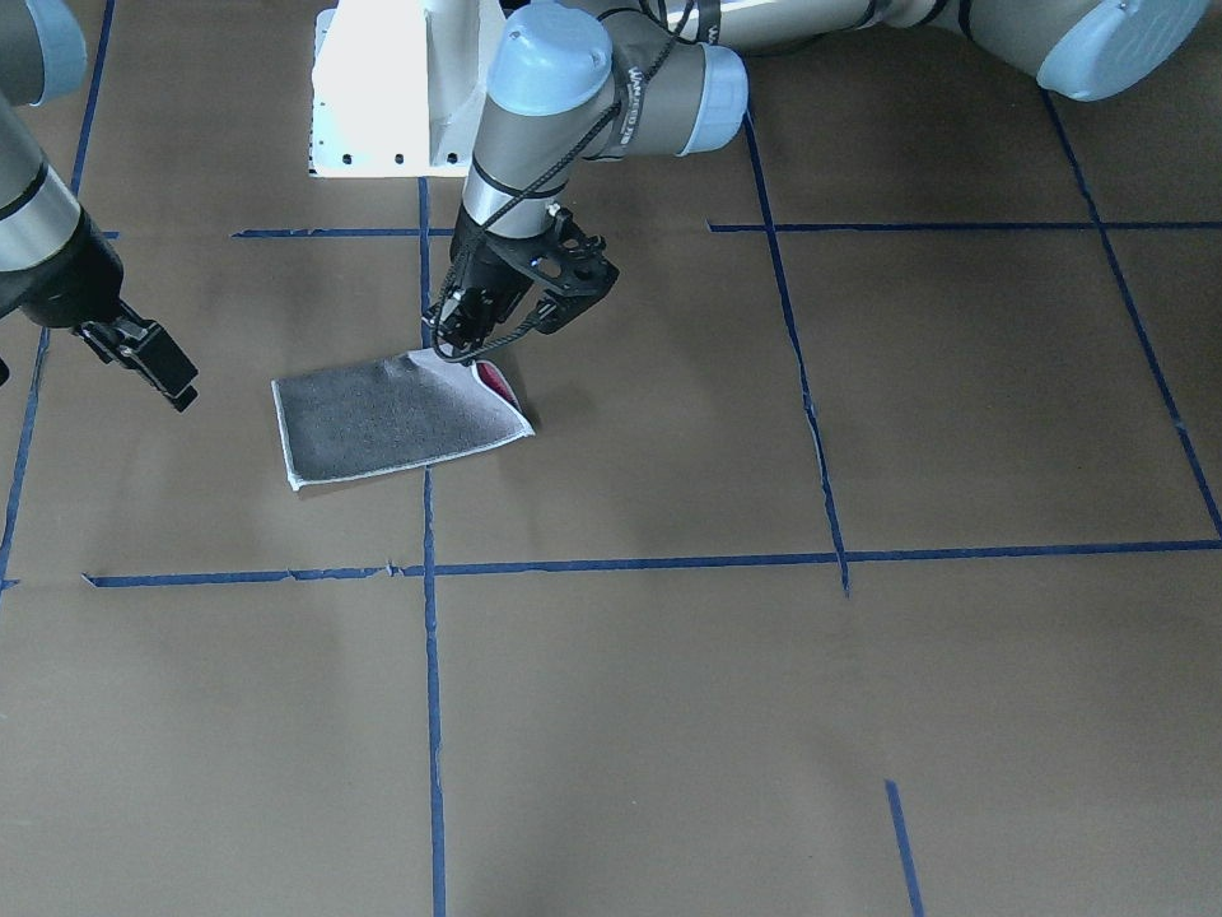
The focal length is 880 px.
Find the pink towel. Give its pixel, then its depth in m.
(413, 408), 0.889 m
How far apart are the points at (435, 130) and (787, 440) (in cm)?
53.4
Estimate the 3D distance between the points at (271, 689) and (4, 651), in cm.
24.1
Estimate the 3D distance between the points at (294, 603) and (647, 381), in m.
0.42
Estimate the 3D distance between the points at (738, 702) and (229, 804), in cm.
45.5
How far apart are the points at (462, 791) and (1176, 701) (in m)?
0.66
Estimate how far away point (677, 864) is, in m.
0.74
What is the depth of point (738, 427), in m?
0.91
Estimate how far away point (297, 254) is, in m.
0.97
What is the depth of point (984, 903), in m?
0.74
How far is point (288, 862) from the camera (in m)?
0.73
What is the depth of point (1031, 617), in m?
0.84
